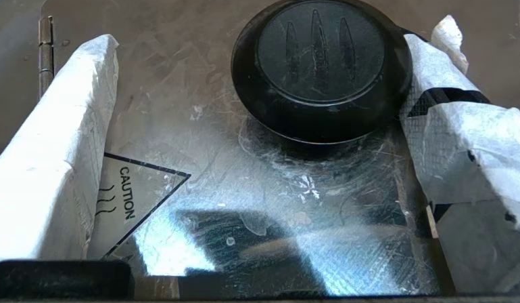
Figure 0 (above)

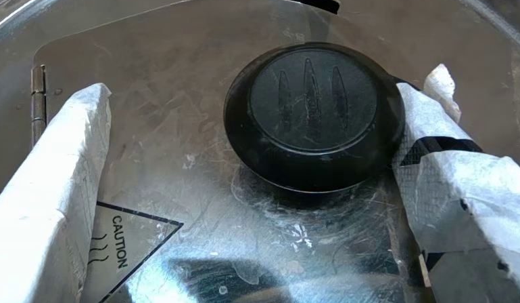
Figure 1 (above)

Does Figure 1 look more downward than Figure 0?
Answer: No
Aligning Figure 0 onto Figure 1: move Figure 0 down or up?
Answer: Down
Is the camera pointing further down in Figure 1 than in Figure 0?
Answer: No
